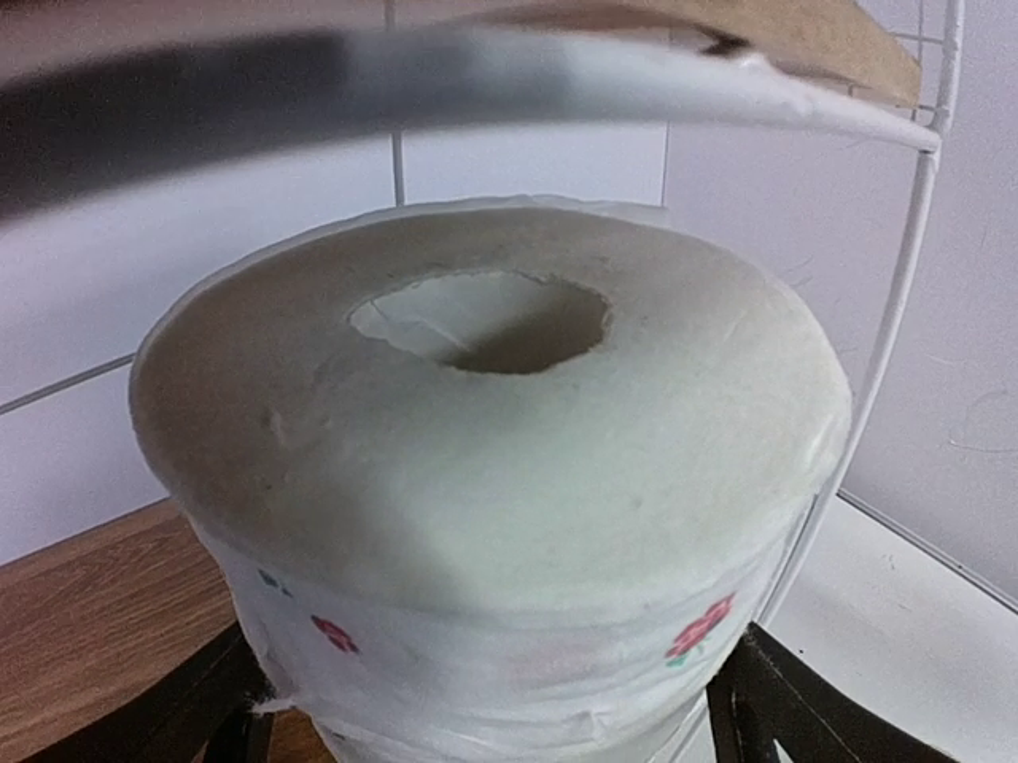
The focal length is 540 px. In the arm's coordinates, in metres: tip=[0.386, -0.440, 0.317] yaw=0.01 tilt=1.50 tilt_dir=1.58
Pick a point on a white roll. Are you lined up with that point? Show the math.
White roll: pixel (497, 457)
Where the gripper would land if lowered vertically: (488, 753)
Offset right in the image ≈ 0.000 m
Offset up in the image ≈ -0.008 m, after correcting for the viewing angle (in raw pixels, the point is above the landing spot)
Image right, in the arm's axes = (cos(yaw), sin(yaw)) = (cos(0.01), sin(0.01)) = (1.000, 0.010)
Image up, in the arm's axes = (-sin(yaw), cos(yaw)) = (-0.010, 1.000)
Move = offset right × image right + offset up × image up = 0.000 × (1.000, 0.010) + (-0.008) × (-0.010, 1.000) = (0.000, -0.008) m
Target = tip + move = (0.386, -0.440) + (0.000, -0.008) = (0.386, -0.448) m
Length of the move = √(0.000² + (-0.008)²) = 0.008 m
Lined up (within 0.02 m)? 0.008 < 0.02, so yes
